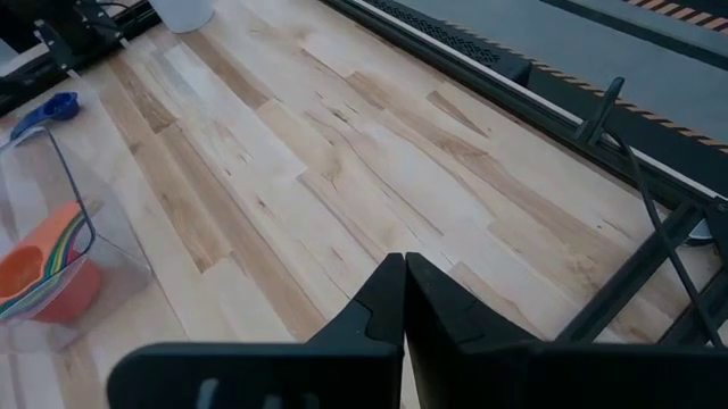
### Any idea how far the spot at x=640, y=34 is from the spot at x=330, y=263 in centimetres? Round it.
Around 217 centimetres

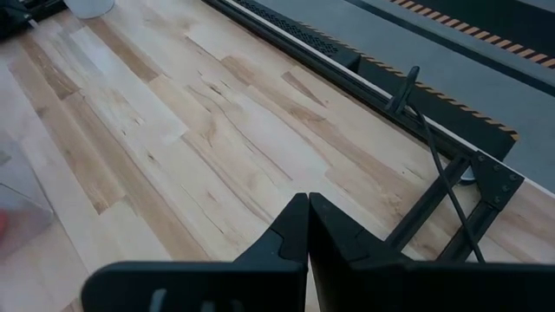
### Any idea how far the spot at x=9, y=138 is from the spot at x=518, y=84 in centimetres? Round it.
Around 230 centimetres

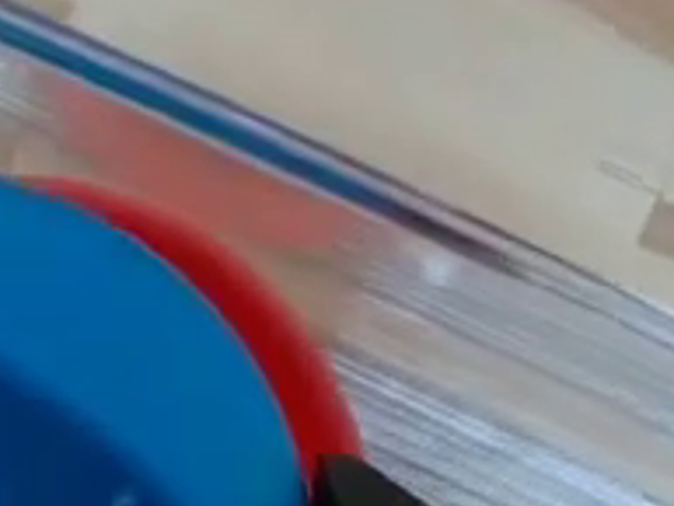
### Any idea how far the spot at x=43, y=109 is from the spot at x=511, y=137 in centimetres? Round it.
Around 7 centimetres

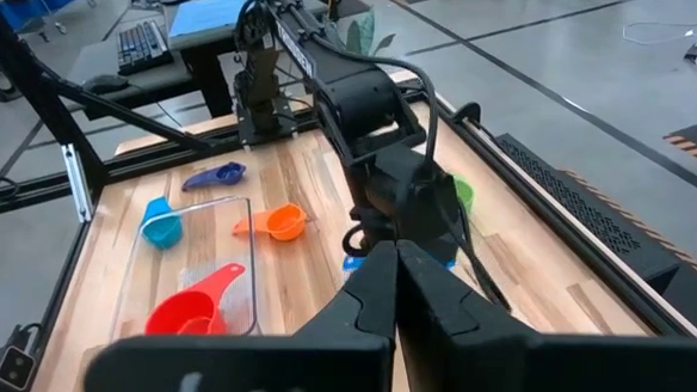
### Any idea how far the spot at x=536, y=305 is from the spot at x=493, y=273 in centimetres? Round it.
Around 7 centimetres

